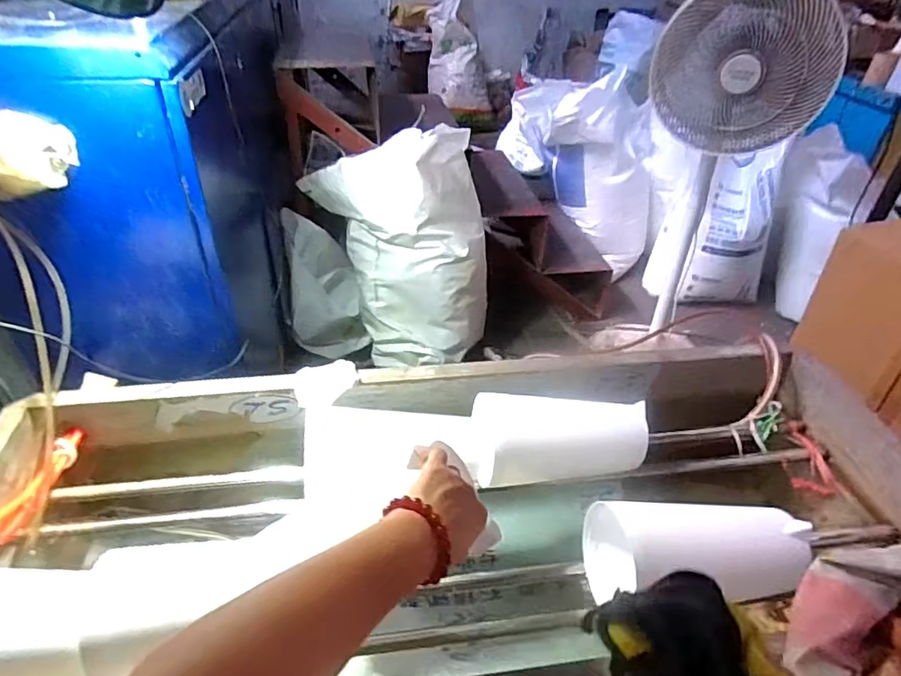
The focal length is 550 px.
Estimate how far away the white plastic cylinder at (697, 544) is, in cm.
66.9
